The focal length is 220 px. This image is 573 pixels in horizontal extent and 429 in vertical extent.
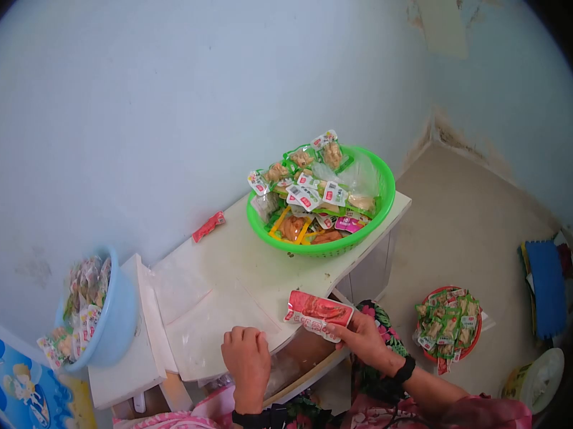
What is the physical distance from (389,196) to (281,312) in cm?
33.4

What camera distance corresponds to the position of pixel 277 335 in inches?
15.99

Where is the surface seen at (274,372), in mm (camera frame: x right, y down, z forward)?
(-25, 399, 455)

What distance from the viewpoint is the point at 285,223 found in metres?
0.510

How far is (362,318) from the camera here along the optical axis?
0.347m

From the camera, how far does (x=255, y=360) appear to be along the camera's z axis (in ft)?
1.055

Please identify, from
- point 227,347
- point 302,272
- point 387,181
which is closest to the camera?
point 227,347

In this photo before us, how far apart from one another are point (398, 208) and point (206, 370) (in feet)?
2.006

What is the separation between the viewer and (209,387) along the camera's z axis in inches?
15.73

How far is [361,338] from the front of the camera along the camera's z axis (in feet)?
1.068

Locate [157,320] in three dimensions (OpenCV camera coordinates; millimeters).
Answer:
(-351, 292, 482)

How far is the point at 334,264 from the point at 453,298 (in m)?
0.731

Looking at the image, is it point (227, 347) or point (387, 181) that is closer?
point (227, 347)

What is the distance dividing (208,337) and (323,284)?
0.291 metres

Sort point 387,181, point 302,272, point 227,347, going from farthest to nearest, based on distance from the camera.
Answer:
point 302,272 → point 387,181 → point 227,347

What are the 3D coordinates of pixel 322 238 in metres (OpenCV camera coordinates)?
(0.075, 0.048, 0.449)

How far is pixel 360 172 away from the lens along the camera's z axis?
515 mm

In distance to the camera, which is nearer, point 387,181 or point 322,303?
point 322,303

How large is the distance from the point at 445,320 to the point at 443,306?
2.70 inches

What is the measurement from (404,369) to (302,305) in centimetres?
24.6

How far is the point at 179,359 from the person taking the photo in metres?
0.402

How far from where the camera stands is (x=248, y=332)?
14.92 inches
